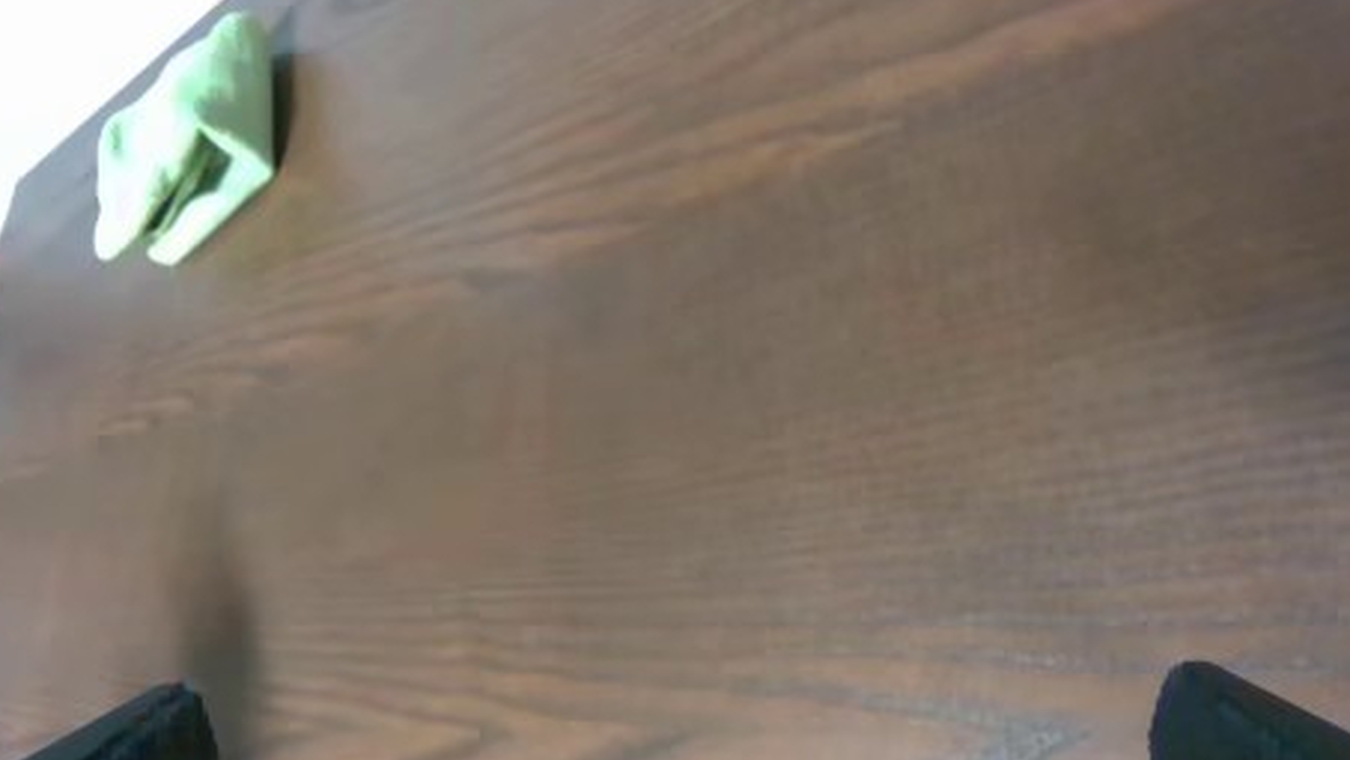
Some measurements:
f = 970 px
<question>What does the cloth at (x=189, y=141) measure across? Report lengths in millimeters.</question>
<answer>81 millimeters</answer>
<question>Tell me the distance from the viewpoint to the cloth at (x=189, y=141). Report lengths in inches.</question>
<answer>21.7 inches</answer>
